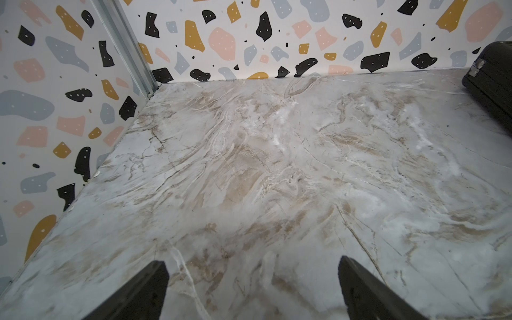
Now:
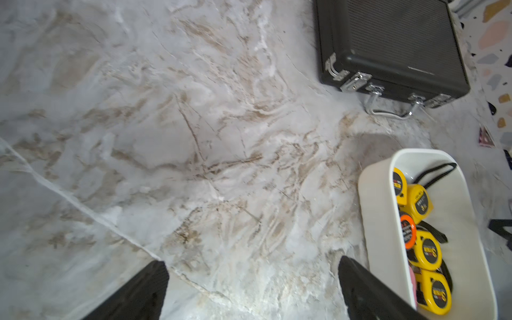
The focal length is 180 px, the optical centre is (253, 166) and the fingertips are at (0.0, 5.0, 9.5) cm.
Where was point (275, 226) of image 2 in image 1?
out of view
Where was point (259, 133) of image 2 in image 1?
[483, 262]
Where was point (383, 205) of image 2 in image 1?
out of view
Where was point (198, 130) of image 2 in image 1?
[376, 252]
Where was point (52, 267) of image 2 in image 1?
out of view
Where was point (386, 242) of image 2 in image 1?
out of view
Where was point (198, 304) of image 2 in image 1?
out of view
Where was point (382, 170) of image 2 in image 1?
out of view
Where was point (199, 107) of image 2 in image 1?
[368, 219]
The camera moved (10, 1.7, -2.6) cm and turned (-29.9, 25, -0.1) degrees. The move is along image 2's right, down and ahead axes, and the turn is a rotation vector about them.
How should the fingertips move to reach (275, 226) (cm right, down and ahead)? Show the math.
Same point in image 1: out of view, so can't triangulate
Depth by eye ≈ 24.1 cm
Right of the camera ≈ 2.9 cm
Down from the camera ≈ 7.6 cm
Offset = (right, down, depth) − fingertips = (2.9, 7.6, 24.1) − (0.0, 5.0, 9.5) = (2.9, 2.6, 14.6) cm
Is that point where the fingertips would close? no
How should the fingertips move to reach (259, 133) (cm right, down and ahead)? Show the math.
Same point in image 1: (483, 262)
Lens distortion: small
Corrected for the turn = (483, 262) rotated by (29.9, -25, 0.1) degrees = (334, 148)
Shift in x = 334 − 259 = 75 px
Pixels from centre = 334 − 253 = 81 px
Depth = (focal length × move right − pixels from centre × move ahead) / shift = (180 × 10 − 81 × (-2.6)) / 75 = (1800 − (-210.6)) / 75 = 2010.6 / 75 = 26.8 cm
Right of the camera ≈ 0.9 cm
Down from the camera ≈ -4.6 cm
Offset = (right, down, depth) − fingertips = (0.9, -4.6, 26.8) − (0.0, 5.0, 9.5) = (0.9, -9.6, 17.3) cm
Is that point where the fingertips would close? no
